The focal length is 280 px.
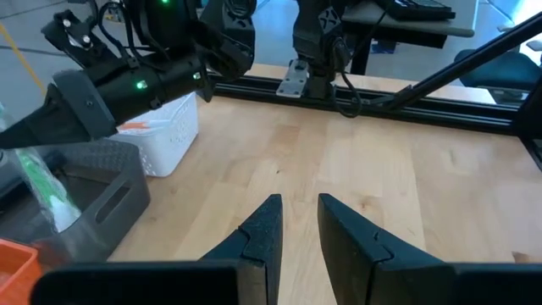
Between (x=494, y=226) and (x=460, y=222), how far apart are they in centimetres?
4.0

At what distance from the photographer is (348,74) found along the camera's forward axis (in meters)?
0.656

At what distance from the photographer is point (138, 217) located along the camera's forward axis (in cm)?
35.1

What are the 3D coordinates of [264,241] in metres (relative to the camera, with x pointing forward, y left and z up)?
(0.068, 0.002, -0.021)

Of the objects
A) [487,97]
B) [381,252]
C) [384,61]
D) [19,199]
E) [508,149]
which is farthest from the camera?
[384,61]

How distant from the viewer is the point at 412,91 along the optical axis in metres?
0.483

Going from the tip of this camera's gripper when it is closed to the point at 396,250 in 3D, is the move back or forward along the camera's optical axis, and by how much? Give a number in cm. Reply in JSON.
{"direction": "back", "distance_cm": 4.7}

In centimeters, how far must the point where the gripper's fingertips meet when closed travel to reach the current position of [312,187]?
28.8

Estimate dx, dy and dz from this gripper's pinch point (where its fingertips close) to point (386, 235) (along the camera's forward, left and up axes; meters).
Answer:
(-0.039, -0.019, -0.002)

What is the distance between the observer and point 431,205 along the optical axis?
1.198 ft

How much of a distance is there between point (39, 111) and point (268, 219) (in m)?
0.274

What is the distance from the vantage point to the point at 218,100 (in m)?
0.578

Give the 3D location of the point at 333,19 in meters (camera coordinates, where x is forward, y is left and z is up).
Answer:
(0.444, -0.098, 0.222)

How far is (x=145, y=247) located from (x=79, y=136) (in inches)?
5.78

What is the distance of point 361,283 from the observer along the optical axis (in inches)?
2.61

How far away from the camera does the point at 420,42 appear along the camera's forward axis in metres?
0.778

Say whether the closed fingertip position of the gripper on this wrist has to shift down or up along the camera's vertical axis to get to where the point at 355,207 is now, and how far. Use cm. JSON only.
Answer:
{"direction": "down", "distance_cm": 5.1}

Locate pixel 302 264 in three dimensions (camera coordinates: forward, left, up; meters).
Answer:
(0.305, -0.033, -0.122)

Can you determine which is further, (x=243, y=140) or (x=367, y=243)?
(x=243, y=140)

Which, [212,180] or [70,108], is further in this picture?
[212,180]

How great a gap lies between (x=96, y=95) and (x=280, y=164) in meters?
0.266

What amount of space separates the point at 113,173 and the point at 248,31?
0.887 ft

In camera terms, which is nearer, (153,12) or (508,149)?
(153,12)

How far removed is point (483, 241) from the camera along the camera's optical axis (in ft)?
1.063

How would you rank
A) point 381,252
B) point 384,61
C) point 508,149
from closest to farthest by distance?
point 381,252 < point 508,149 < point 384,61

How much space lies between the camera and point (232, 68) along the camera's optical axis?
32.8cm

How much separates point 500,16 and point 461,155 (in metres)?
3.995
